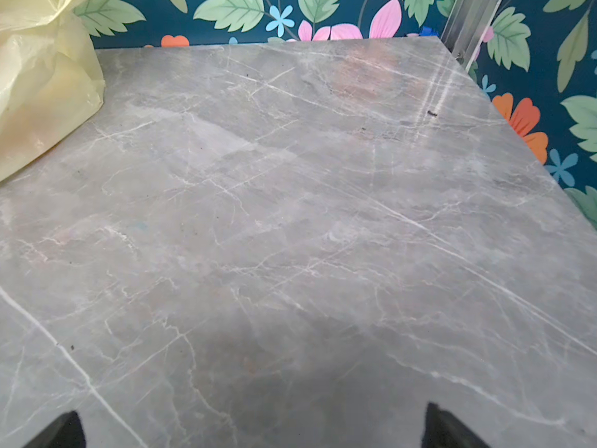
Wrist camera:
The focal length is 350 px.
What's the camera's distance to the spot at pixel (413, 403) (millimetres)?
Along the camera's viewing axis, the spot at pixel (413, 403) is 184 mm out.

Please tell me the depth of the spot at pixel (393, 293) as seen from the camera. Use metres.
From the lens, the spot at pixel (393, 293) is about 0.221 m away.

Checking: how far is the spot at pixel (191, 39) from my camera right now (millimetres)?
Relative to the camera, the spot at pixel (191, 39) sits at a depth of 378 mm.

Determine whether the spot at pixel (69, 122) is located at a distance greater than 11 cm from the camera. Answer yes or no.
Yes

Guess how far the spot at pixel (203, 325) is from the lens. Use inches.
In this image, the depth of the spot at pixel (203, 325) is roughly 7.5 in.

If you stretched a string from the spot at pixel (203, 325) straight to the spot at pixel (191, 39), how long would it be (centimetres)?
Taking depth into account, the spot at pixel (203, 325) and the spot at pixel (191, 39) are 31.7 cm apart.

